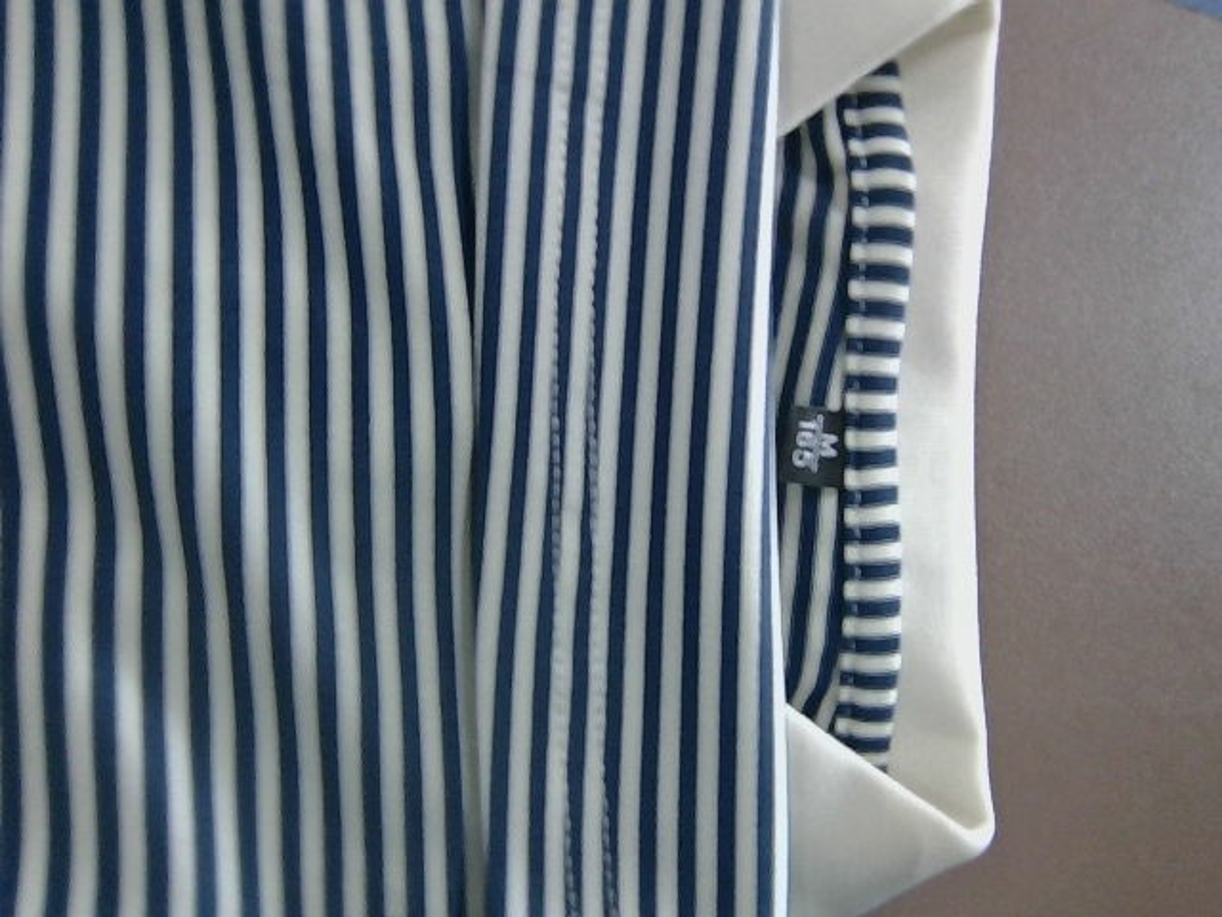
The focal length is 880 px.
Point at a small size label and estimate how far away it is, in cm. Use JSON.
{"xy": [812, 434], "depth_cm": 16.0}
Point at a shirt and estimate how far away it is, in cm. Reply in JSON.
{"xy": [426, 593], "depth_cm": 14.7}
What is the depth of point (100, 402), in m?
0.133
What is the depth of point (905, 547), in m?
0.165
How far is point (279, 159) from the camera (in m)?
0.141
